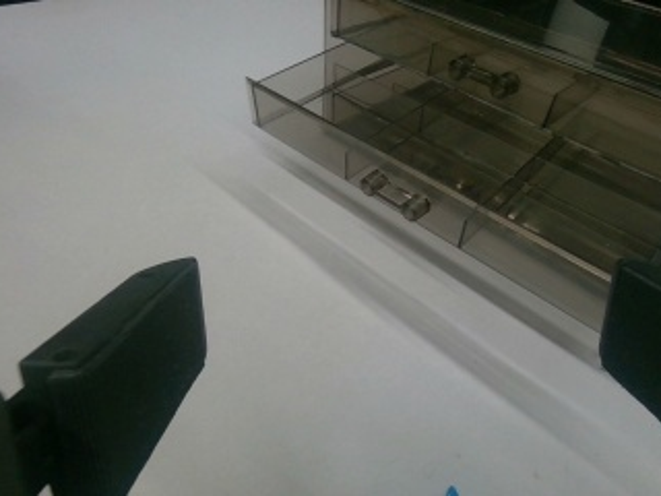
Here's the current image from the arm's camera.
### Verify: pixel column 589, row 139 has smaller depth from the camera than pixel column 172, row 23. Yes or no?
yes

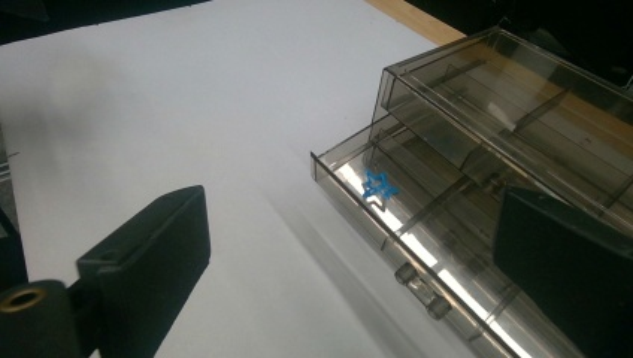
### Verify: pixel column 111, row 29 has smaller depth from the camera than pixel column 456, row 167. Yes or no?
no

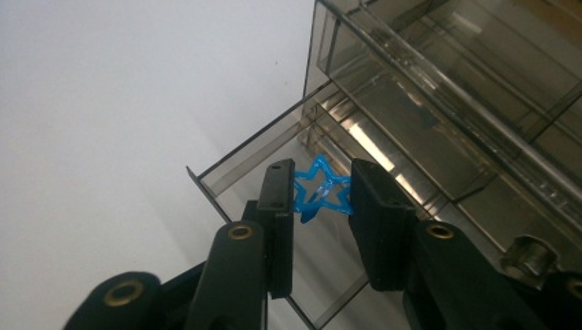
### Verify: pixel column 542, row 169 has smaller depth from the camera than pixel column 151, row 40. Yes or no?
yes

